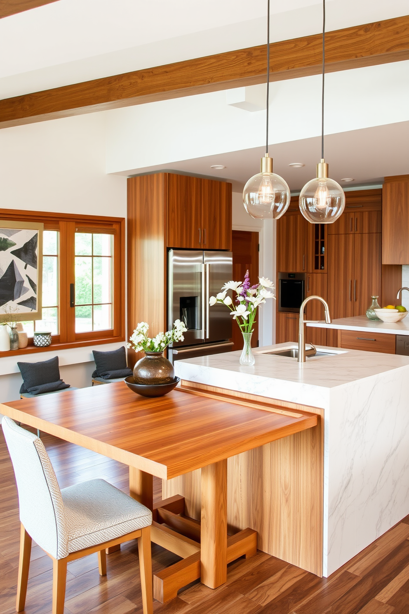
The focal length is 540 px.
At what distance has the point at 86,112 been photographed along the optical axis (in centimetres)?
371

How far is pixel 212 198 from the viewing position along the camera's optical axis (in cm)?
572

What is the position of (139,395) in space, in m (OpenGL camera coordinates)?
(-0.34, -0.46, -2.80)

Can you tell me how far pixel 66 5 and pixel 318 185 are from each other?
1.48 meters

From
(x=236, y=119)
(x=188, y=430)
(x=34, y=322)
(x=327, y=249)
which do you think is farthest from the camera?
(x=327, y=249)

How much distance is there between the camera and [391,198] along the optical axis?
219 inches

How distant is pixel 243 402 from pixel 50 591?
1.19m

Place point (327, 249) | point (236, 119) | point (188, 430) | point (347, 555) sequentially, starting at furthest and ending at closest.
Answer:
point (327, 249), point (236, 119), point (347, 555), point (188, 430)

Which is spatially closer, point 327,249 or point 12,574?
point 12,574

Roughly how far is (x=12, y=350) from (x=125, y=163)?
209 centimetres

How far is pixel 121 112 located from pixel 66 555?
445cm

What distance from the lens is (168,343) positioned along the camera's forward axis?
2.85 metres

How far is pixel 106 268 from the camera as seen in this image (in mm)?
5633

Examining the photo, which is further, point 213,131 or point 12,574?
point 213,131

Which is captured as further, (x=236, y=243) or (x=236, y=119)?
(x=236, y=243)

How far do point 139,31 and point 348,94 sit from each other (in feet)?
5.35

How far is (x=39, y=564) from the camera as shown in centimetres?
256

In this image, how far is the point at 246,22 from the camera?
8.43 feet

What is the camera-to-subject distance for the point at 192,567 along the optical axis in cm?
238

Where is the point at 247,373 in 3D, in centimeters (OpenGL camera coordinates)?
(22, -34, -279)

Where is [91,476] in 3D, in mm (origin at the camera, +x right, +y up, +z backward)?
(-759, -1139, -3633)

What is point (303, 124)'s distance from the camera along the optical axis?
12.8 ft

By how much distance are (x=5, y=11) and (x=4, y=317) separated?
3069 millimetres
